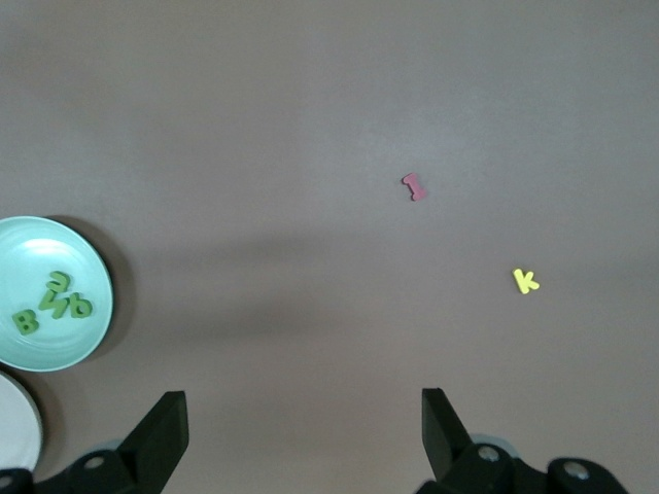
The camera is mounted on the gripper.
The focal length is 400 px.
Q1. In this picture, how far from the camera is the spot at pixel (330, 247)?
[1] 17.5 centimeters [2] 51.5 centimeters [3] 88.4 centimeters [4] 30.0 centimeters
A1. [2] 51.5 centimeters

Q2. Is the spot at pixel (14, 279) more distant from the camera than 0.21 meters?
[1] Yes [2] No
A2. [1] Yes

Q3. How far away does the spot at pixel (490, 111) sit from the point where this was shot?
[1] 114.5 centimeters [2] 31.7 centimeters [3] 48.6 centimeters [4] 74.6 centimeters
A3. [3] 48.6 centimeters

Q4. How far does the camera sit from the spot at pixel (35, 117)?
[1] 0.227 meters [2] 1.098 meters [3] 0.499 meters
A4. [3] 0.499 meters

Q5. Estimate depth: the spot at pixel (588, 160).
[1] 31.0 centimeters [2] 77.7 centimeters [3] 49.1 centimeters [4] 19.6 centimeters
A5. [3] 49.1 centimeters

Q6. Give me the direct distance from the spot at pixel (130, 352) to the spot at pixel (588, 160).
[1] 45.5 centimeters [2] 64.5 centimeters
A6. [2] 64.5 centimeters

